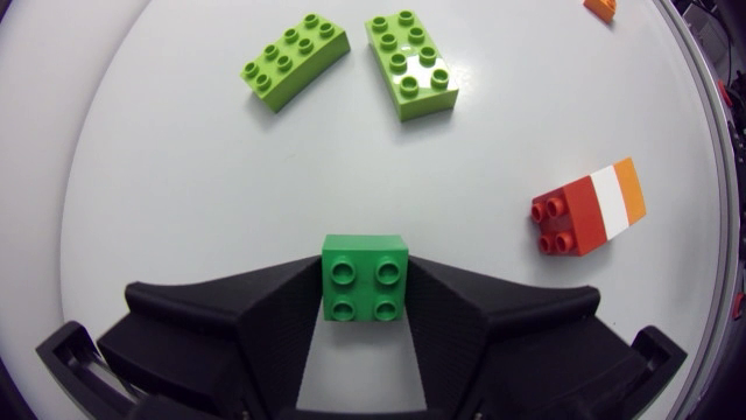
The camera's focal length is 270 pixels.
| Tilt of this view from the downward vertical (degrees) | 10° |
